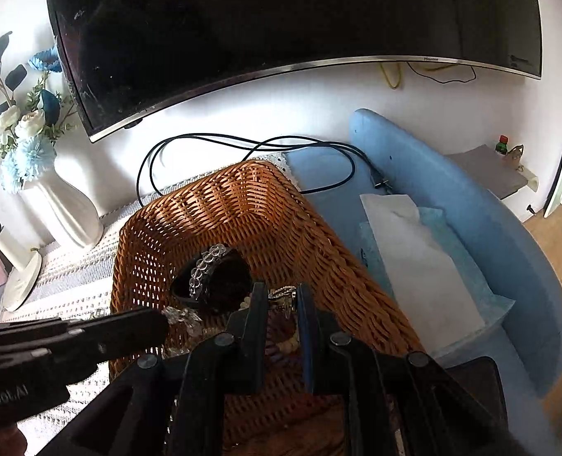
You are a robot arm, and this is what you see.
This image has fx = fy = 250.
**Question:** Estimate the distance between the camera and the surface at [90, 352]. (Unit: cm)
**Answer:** Approx. 7.2 centimetres.

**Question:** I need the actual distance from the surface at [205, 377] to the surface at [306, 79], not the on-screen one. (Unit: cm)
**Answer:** Approx. 41.4 centimetres.

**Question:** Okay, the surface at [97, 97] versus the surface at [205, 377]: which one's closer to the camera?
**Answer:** The surface at [205, 377].

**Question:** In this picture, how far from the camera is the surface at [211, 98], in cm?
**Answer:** Approx. 34.7 centimetres.

